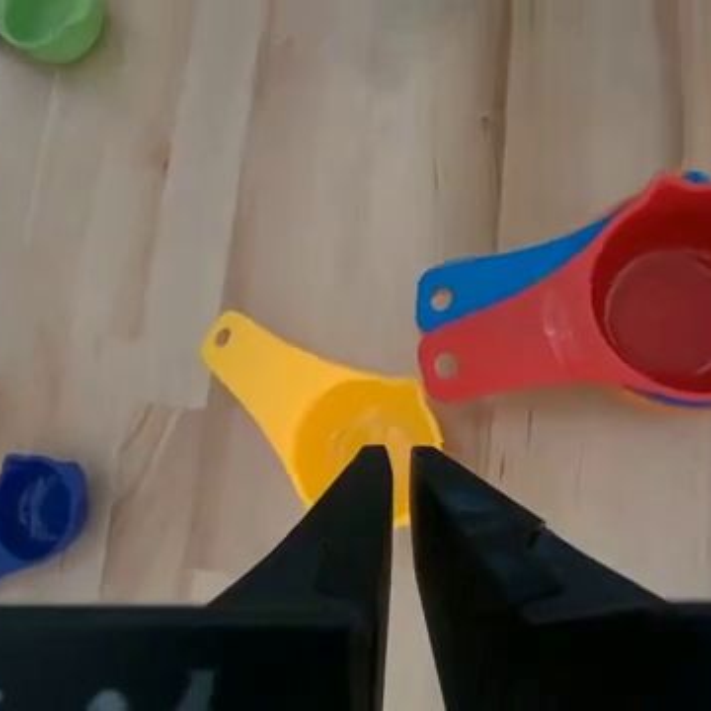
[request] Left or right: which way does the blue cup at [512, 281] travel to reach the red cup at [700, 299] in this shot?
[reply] right
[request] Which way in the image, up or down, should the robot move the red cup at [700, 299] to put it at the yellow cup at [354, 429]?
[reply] down
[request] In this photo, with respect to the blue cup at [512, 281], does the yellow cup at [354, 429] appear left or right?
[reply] left
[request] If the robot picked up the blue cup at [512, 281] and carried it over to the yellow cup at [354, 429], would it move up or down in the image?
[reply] down
